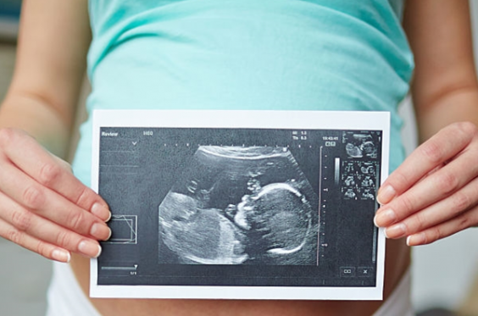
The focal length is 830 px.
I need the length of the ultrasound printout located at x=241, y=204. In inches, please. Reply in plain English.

around 5.6 in

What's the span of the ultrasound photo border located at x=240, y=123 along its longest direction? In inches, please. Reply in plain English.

It's about 5.7 in long.

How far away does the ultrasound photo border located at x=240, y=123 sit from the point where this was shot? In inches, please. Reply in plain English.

16.1 in, roughly.

